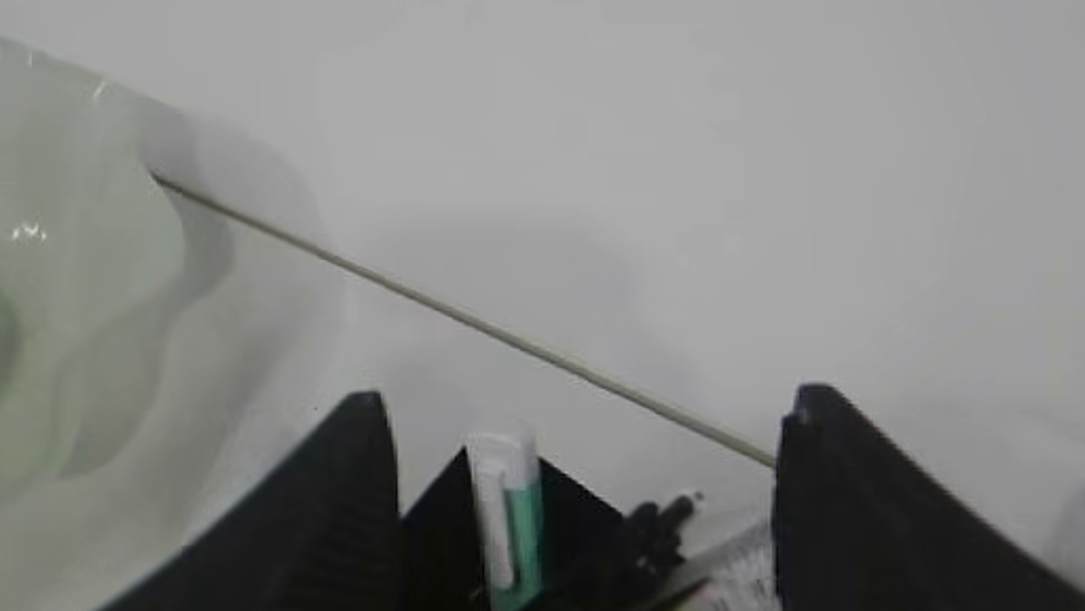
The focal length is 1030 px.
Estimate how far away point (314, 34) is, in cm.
45.8
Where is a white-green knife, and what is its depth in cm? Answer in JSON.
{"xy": [506, 514], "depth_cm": 22.4}
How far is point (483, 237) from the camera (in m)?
0.39
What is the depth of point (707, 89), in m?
0.45
